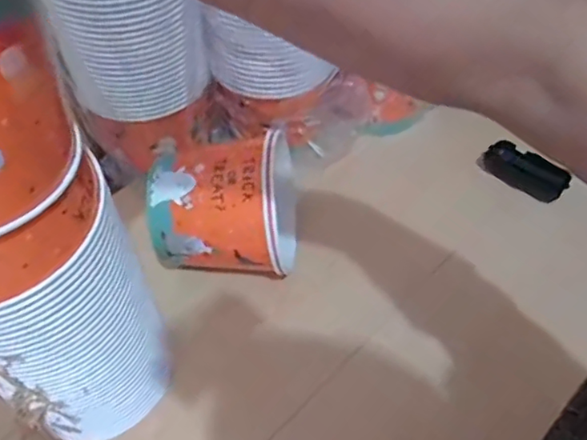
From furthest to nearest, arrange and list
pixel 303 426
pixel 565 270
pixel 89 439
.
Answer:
pixel 565 270 > pixel 303 426 > pixel 89 439

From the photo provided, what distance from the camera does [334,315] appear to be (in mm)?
651

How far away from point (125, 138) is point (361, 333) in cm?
38.1

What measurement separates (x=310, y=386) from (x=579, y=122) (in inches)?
17.25

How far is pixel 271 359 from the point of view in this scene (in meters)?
0.634

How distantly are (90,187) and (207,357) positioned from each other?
30.0 cm

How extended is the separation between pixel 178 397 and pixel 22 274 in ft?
0.972

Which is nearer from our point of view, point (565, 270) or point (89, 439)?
point (89, 439)

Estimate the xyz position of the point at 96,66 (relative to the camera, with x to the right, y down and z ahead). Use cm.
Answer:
(-21.7, -17.0, 61.6)

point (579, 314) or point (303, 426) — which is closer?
point (303, 426)

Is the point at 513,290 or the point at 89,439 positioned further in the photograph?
the point at 513,290

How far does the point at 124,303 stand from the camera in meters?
0.515

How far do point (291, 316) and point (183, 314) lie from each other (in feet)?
0.418

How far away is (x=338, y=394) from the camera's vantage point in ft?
2.049

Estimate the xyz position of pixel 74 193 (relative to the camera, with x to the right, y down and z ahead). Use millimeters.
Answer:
(-144, -18, 366)

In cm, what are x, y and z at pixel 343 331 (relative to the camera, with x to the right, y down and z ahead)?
(5.7, 12.8, 64.3)

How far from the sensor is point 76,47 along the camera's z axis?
23.80 inches

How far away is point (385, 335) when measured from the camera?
63.8 cm

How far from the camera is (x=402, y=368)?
628mm

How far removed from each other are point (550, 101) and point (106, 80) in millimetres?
493

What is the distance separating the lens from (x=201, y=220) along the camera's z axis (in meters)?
0.594

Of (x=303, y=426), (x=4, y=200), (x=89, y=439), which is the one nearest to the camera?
(x=4, y=200)

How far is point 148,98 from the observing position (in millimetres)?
644
